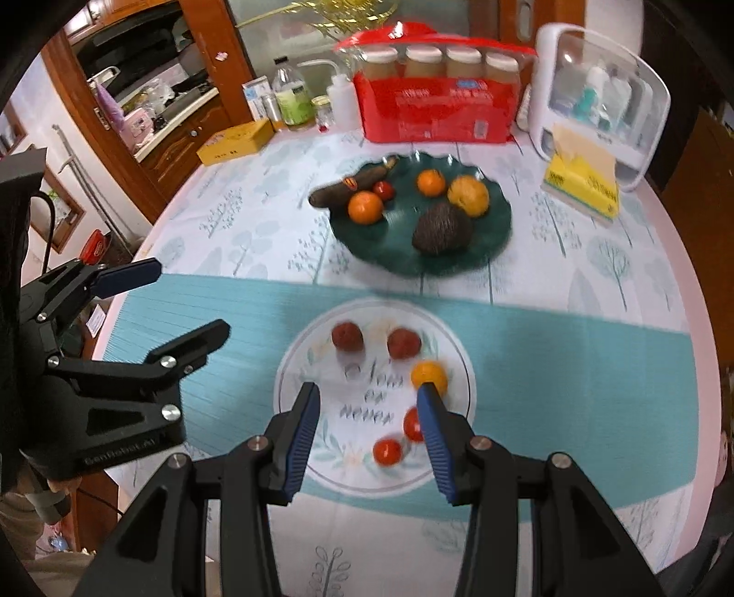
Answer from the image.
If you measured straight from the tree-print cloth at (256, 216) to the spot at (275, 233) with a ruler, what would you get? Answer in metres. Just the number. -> 0.069
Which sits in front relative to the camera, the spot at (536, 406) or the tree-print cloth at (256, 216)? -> spot at (536, 406)
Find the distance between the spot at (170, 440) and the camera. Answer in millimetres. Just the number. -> 83
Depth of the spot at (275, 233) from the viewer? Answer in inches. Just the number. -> 15.4
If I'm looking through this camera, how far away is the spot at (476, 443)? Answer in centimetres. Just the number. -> 7.5
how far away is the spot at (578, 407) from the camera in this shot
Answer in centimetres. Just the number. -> 21.5
